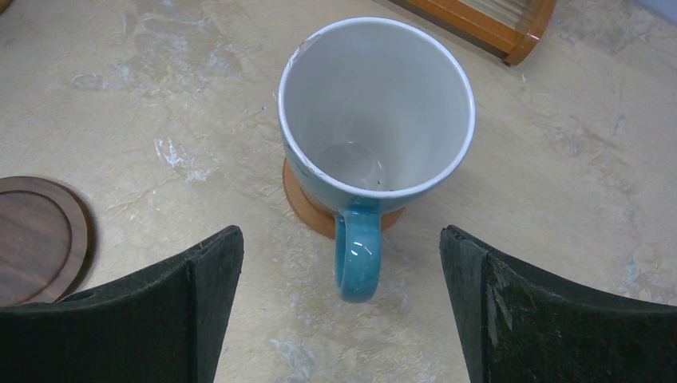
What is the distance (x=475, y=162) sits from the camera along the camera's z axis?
26.2 centimetres

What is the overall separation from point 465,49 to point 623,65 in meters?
0.15

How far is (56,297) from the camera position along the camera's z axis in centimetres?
19.8

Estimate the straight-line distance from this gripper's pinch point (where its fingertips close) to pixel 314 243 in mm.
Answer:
85

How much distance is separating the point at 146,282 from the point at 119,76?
0.723 feet

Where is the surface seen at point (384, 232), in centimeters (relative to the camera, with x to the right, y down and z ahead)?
(2.7, 2.4, 23.9)

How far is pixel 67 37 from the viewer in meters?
0.25

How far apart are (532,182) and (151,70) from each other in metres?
0.29

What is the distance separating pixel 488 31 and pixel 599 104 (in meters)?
0.12

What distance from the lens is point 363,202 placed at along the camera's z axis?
135 mm

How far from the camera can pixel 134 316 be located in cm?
7.2

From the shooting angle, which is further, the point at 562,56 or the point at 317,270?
the point at 562,56

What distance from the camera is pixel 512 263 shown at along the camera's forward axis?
0.10 meters

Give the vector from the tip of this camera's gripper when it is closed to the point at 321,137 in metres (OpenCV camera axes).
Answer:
(-0.013, -0.052, 0.063)

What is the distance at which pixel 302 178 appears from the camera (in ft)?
0.49

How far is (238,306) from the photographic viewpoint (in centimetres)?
21.5

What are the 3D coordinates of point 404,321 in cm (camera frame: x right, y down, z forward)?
(3.9, 8.1, 22.5)

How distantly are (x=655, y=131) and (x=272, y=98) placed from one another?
12.60 inches

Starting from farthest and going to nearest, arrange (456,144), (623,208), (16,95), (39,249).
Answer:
(623,208), (16,95), (39,249), (456,144)

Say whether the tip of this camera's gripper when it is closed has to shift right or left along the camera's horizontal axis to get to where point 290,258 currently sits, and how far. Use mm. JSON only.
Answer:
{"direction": "left", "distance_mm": 34}

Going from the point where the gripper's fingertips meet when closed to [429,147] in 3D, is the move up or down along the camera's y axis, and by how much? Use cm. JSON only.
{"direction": "up", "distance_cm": 4.0}

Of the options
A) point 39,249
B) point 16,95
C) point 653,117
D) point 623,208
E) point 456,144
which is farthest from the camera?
point 653,117

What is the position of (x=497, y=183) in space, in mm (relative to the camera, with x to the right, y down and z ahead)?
(115, -11, 260)

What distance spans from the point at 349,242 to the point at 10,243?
0.679 ft

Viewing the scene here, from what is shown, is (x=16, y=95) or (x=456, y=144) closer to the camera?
(x=456, y=144)

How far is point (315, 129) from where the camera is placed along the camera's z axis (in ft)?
0.65
